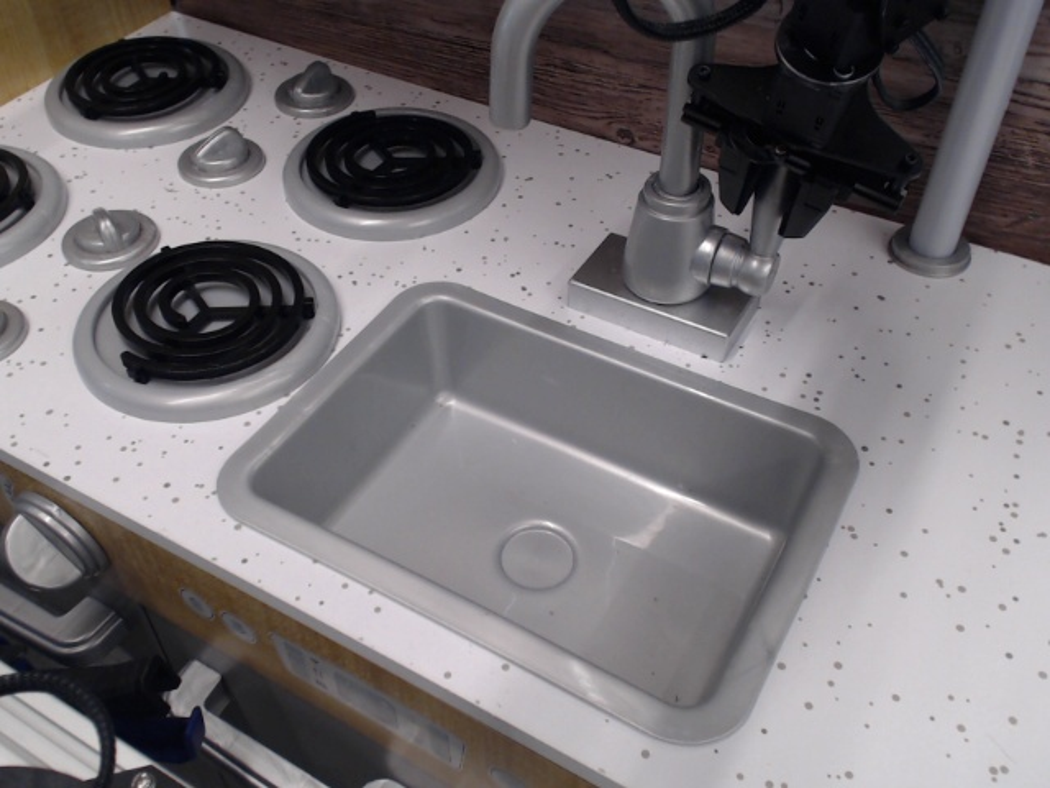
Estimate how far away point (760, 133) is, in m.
0.435
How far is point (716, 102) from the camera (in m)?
0.443
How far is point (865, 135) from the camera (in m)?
0.410
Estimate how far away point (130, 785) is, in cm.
26.2
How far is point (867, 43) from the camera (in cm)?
36.2
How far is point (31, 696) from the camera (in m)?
0.279
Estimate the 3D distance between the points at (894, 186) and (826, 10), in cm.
9.5
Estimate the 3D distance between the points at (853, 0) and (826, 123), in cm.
6.5
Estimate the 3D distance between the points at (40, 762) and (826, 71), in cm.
33.9
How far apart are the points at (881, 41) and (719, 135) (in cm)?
10.3
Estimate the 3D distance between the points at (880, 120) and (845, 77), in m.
0.055
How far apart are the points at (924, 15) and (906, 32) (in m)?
0.008
